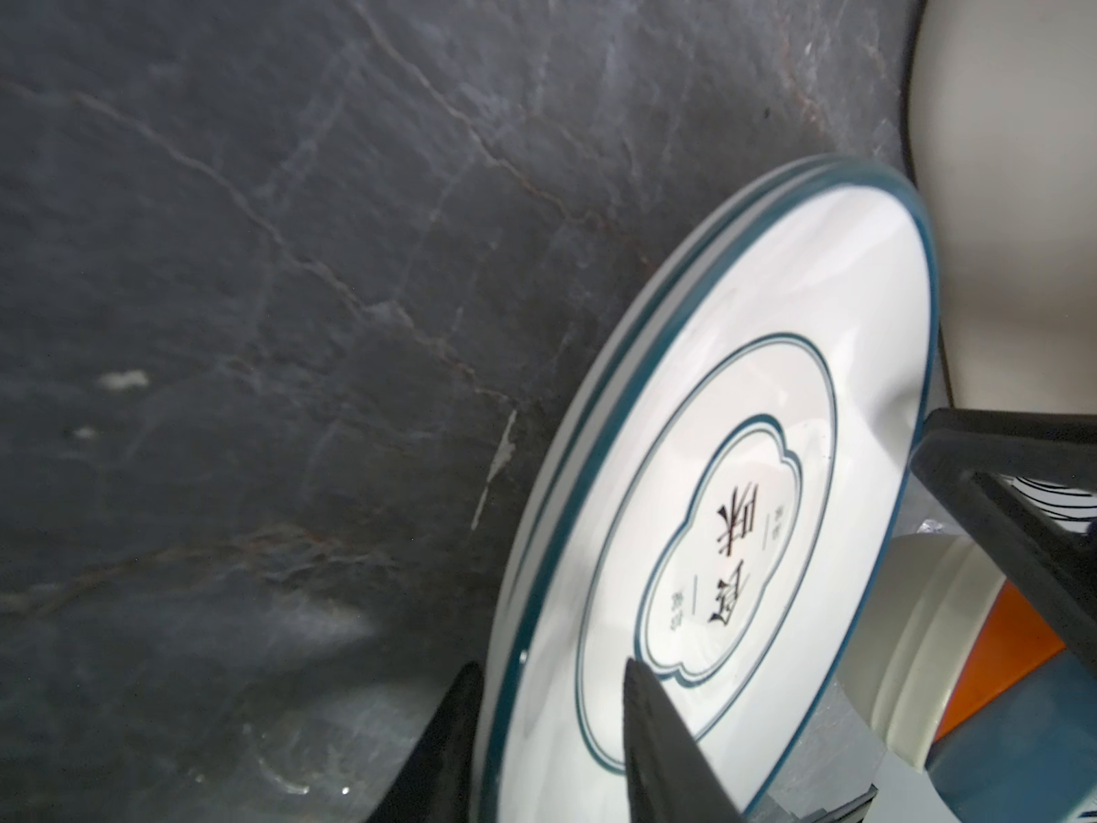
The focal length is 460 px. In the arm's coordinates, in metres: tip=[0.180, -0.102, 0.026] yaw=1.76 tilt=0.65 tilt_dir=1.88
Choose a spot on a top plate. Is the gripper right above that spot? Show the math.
Top plate: pixel (724, 457)
Where the gripper would land: (549, 679)
Gap right in the image ≈ 0.067 m
Gap up in the image ≈ 0.024 m
Image right, in the arm's axes = (cos(yaw), sin(yaw)) = (cos(1.76), sin(1.76)) = (-0.188, 0.982)
Image up, in the arm's axes = (-sin(yaw), cos(yaw)) = (-0.982, -0.188)
Move = gap right × image right + gap up × image up = 0.067 × (-0.188, 0.982) + 0.024 × (-0.982, -0.188) = (-0.036, 0.061) m
Goal = tip + move = (0.180, -0.102) + (-0.036, 0.061) = (0.144, -0.041) m
Distance to move = √((-0.036)² + 0.061²) = 0.071 m
Lined up (within 0.02 m)? 0.071 ≥ 0.02, so no
